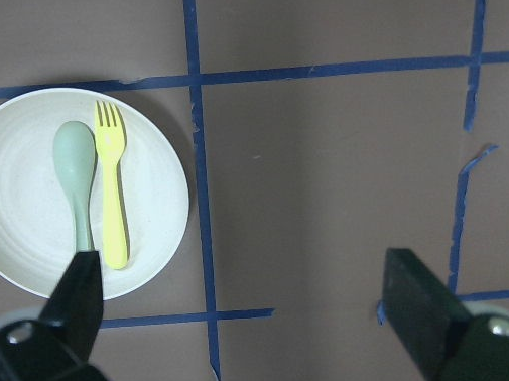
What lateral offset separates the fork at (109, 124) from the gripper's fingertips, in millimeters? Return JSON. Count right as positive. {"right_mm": -101}
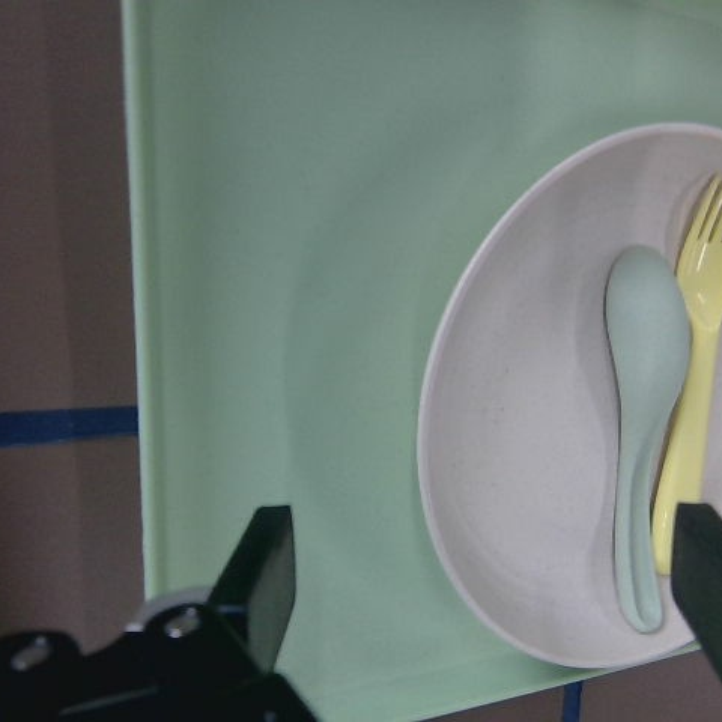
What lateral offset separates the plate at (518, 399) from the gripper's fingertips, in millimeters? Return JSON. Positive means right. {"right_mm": 17}
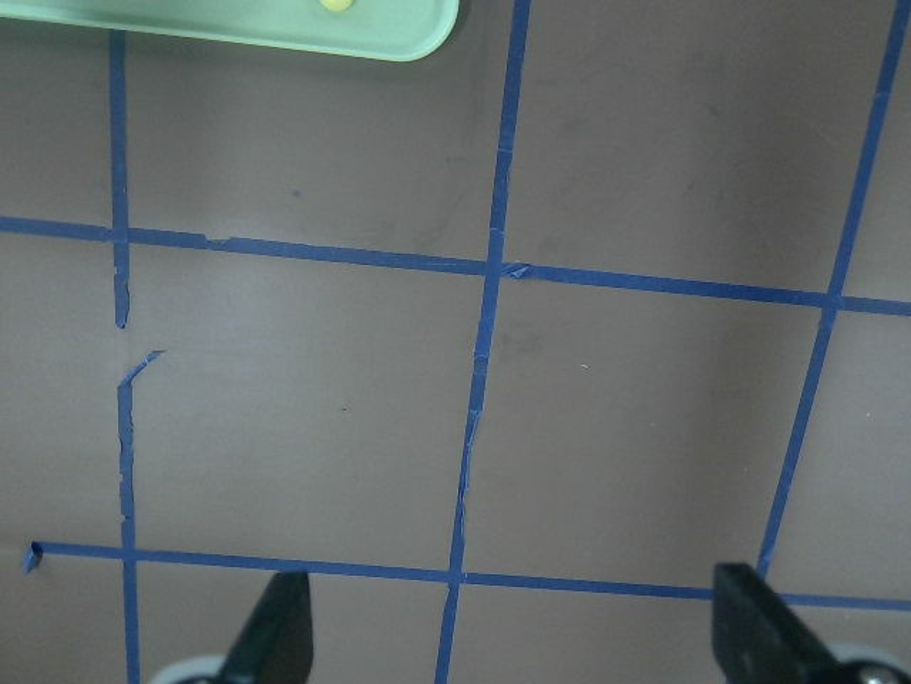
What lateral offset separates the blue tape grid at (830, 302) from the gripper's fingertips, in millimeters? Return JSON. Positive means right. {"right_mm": 242}
